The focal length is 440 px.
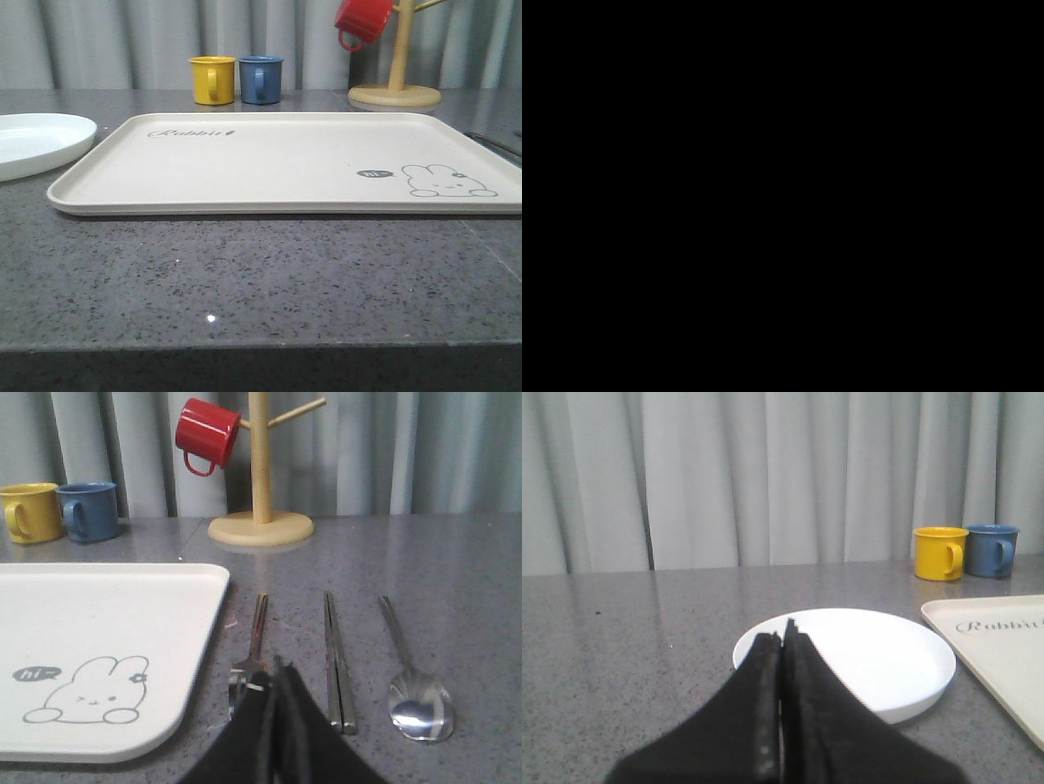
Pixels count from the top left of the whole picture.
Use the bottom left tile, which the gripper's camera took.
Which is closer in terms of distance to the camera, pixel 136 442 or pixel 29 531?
pixel 29 531

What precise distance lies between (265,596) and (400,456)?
383mm

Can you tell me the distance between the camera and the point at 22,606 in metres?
0.41

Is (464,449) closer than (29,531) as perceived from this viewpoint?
No

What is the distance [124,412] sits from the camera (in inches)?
25.91

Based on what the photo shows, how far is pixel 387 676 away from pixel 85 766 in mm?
187

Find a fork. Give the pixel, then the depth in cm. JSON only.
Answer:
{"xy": [256, 632], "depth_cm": 35.0}

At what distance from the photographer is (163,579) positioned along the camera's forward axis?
0.46 meters

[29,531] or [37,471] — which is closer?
[29,531]

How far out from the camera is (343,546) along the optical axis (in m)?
0.56

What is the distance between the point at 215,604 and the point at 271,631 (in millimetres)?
69

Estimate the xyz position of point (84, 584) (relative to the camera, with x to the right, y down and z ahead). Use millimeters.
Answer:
(-177, -4, 453)

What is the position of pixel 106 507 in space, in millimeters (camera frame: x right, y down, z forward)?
(-206, -106, 592)

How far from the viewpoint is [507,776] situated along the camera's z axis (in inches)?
8.48

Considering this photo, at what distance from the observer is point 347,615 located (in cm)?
37.7

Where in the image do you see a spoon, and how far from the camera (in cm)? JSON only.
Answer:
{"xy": [413, 691], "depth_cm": 27.7}

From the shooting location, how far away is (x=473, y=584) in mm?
434

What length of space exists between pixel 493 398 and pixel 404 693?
1.798ft

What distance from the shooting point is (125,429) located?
2.193ft
